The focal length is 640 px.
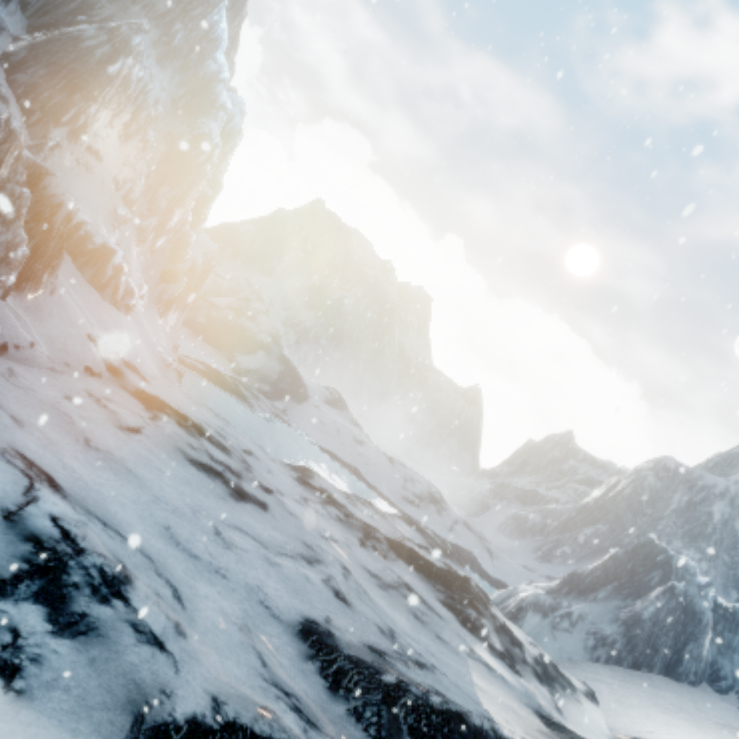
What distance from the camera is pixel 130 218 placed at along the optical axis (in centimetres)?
2532

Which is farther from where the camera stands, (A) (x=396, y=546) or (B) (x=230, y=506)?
(A) (x=396, y=546)

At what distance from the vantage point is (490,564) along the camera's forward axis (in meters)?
53.9

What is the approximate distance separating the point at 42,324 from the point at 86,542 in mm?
9634

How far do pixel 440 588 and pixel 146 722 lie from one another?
16314 millimetres

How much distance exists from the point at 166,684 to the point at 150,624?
0.85 m

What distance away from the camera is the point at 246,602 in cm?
1105

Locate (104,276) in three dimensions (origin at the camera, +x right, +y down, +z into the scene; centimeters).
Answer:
(-880, -327, 2146)

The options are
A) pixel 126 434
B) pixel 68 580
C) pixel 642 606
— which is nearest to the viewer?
pixel 68 580

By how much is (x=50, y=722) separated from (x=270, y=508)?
38.1ft

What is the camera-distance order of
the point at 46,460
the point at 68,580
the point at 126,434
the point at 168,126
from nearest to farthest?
1. the point at 68,580
2. the point at 46,460
3. the point at 126,434
4. the point at 168,126

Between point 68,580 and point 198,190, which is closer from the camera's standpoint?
point 68,580

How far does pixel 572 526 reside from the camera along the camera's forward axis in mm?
78964

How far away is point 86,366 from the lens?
1644 cm

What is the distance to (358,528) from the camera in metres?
22.5

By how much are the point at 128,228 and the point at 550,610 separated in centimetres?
2466

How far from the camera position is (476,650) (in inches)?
750

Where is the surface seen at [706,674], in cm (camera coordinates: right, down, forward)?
(1492, 1303, 3031)

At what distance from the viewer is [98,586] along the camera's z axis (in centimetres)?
772

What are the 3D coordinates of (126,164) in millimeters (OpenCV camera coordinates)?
(-9575, -8230, 24622)

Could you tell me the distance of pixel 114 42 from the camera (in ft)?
71.3

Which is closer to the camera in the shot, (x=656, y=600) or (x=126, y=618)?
(x=126, y=618)

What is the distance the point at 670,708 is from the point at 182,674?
25.1 m
